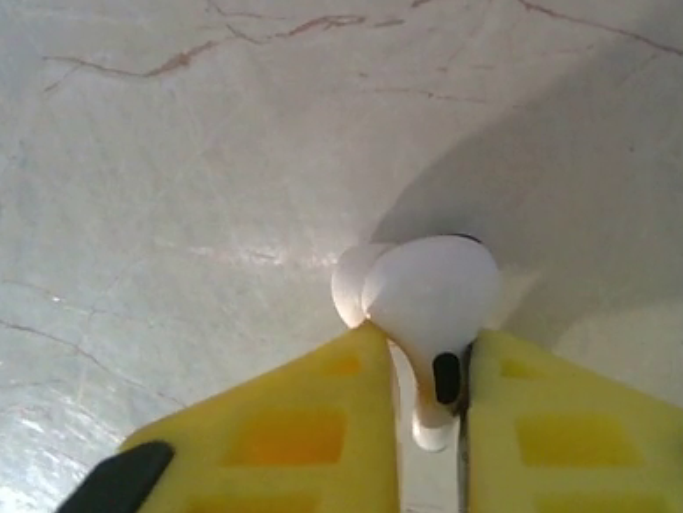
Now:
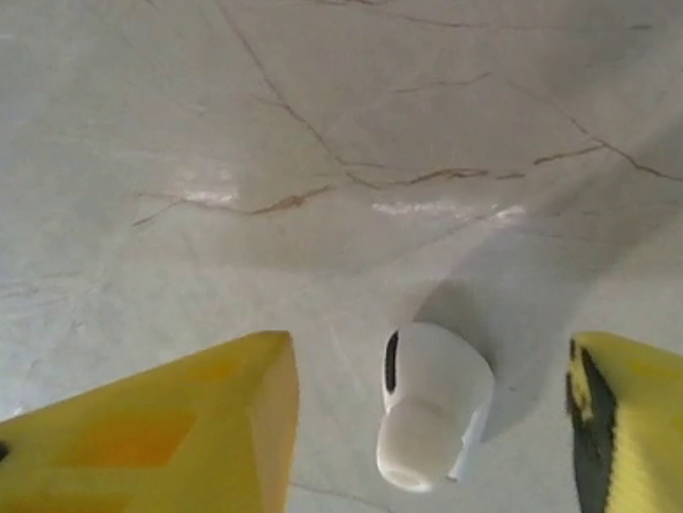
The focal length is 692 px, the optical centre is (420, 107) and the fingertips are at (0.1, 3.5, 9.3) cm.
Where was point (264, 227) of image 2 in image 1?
[156, 91]
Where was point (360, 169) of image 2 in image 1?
[240, 21]
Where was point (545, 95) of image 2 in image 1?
out of view
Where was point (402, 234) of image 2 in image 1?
[286, 97]
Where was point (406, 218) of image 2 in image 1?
[288, 77]
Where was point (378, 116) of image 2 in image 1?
out of view
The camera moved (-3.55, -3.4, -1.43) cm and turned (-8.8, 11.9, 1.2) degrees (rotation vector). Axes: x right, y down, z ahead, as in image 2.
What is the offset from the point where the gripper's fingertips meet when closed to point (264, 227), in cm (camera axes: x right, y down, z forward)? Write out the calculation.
Match in image 1: (156, 91)
Lens distortion: small
With the camera's turn undone = (156, 91) rotated by (8.8, -11.9, -1.2) degrees = (-34, -17)
Disparity in x = -34 - 264 = -298 px
Pixels from centre = -34 - 420 = -454 px
Depth = (focal length · move right - pixels from centre · move ahead) / disparity = (692 · (-3.55) - (-454) · (-1.43)) / (-298) = (-2456.6 - 649.22) / (-298) = -3105.82 / (-298) = 10.4 cm
Right of the camera = (x - centre x) · depth / focal length = (264 - 420) · 10.4 / 692 = -2.3 cm
Down from the camera = (y - centre y) · depth / focal length = (227 - 107) · 10.4 / 692 = 1.8 cm
From the fingertips = (right, down, depth) - fingertips = (-2.3, 1.8, 10.4) - (0.1, 3.5, 9.3) = (-2.4, -1.7, 1.1) cm
Between the fingers? no
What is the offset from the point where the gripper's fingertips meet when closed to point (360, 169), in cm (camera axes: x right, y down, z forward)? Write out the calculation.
Match in image 1: (240, 21)
Lens distortion: small
With the camera's turn undone = (240, 21) rotated by (8.8, -11.9, -1.2) degrees = (63, -96)
Disparity in x = 63 - 360 = -297 px
Pixels from centre = 63 - 420 = -357 px
Depth = (focal length · move right - pixels from centre · move ahead) / disparity = (692 · (-3.55) - (-357) · (-1.43)) / (-297) = (-2456.6 - 510.51) / (-297) = -2967.11 / (-297) = 10.0 cm
Right of the camera = (x - centre x) · depth / focal length = (360 - 420) · 10.0 / 692 = -0.9 cm
Down from the camera = (y - centre y) · depth / focal length = (169 - 107) · 10.0 / 692 = 0.9 cm
From the fingertips = (right, down, depth) - fingertips = (-0.9, 0.9, 10.0) - (0.1, 3.5, 9.3) = (-1.0, -2.6, 0.7) cm
Between the fingers? no
